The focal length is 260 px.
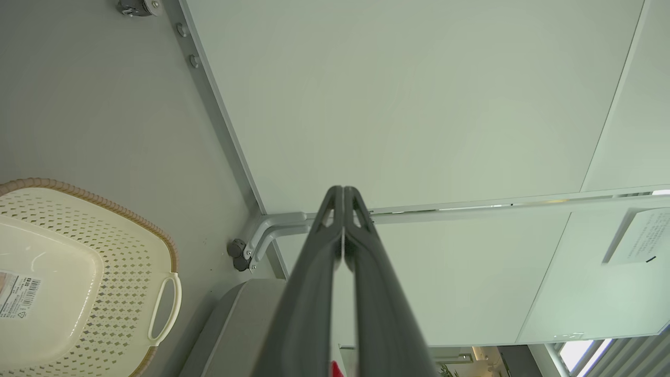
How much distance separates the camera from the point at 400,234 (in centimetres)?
100.9

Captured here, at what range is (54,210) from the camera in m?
0.333

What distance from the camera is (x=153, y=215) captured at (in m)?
0.593

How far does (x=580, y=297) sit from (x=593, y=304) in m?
0.100

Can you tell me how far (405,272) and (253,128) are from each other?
85.9cm

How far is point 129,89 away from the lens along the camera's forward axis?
0.556 meters

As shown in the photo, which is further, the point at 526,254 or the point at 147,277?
the point at 526,254

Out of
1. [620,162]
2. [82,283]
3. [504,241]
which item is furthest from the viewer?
[504,241]

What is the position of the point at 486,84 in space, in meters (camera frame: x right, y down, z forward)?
(0.416, -0.264, 0.697)

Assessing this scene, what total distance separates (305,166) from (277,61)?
1.104 feet

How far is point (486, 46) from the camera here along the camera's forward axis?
2.123ft

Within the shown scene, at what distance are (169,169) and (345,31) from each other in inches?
22.72

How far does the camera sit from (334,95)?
74.7 cm

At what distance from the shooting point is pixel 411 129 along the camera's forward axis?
0.785 meters

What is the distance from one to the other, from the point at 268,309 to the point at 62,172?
522 mm

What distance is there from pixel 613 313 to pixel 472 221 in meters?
1.022

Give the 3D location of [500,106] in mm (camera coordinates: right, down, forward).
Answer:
(473, -212, 726)

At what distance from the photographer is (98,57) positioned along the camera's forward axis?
1.602 ft

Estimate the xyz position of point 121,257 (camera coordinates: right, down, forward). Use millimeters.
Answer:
(-394, 144, 459)

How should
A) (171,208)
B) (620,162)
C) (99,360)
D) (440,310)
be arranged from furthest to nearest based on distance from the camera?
(440,310) → (620,162) → (171,208) → (99,360)

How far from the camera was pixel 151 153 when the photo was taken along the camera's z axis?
1.973 feet

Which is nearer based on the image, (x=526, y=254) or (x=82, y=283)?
(x=82, y=283)

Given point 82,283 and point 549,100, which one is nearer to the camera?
point 82,283
